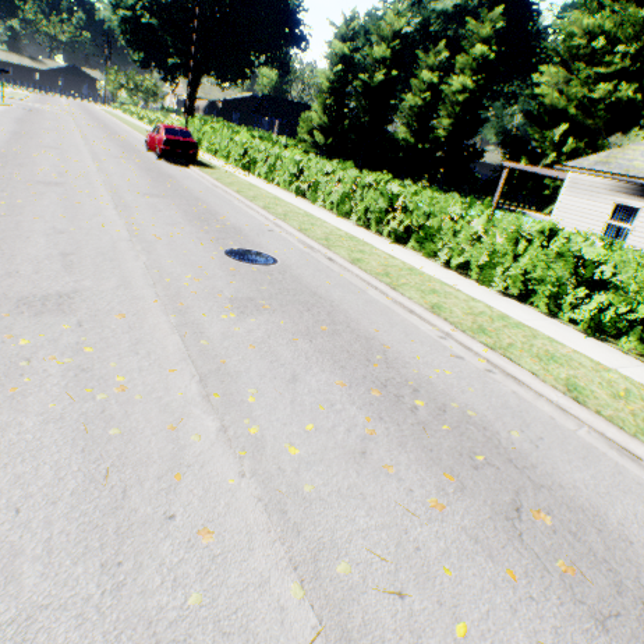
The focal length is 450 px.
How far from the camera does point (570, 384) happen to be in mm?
6496

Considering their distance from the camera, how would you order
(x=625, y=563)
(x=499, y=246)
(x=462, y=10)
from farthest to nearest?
(x=462, y=10), (x=499, y=246), (x=625, y=563)

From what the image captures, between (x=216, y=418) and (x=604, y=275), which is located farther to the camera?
(x=604, y=275)

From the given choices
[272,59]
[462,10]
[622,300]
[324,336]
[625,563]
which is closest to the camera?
[625,563]

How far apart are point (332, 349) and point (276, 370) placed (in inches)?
43.1

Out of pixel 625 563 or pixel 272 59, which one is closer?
pixel 625 563

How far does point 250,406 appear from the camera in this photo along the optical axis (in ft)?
14.4

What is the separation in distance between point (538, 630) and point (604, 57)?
5039 centimetres

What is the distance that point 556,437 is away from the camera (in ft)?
17.4

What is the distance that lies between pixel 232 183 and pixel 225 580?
1733cm

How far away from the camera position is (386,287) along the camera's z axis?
8.87m

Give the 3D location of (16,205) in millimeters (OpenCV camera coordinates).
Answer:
(-6462, -2457, 8845)

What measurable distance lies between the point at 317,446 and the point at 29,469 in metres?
2.25

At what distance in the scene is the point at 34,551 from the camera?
8.44 feet

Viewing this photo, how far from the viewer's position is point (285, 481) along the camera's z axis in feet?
11.8

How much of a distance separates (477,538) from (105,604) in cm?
261

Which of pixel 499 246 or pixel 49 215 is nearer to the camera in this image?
pixel 49 215

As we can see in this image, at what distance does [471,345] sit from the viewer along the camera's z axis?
714 centimetres

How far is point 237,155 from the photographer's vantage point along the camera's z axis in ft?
78.3

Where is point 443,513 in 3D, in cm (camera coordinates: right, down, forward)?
(95, 152, 371)

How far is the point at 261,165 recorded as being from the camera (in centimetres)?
2145

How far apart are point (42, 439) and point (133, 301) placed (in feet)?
9.41

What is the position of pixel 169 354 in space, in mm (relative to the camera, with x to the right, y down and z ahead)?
(-1724, 359, 4904)
